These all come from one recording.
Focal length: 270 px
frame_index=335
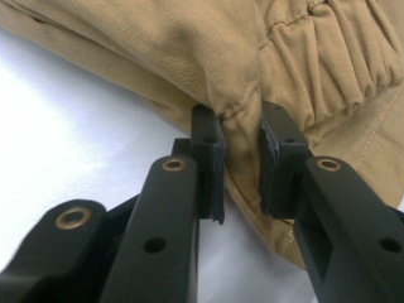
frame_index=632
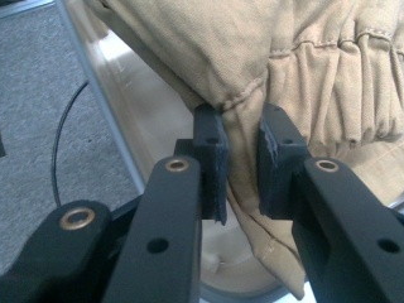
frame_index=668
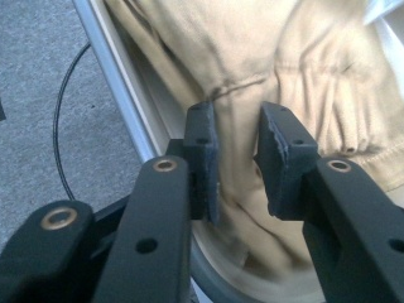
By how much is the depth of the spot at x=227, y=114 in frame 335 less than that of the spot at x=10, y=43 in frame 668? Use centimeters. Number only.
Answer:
87.6
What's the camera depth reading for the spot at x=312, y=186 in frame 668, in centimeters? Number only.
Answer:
6.9
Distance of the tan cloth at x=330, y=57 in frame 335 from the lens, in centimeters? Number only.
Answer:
8.7
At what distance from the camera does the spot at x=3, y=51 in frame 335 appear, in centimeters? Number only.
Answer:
12.2
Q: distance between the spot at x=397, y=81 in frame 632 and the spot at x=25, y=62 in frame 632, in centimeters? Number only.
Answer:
122.8
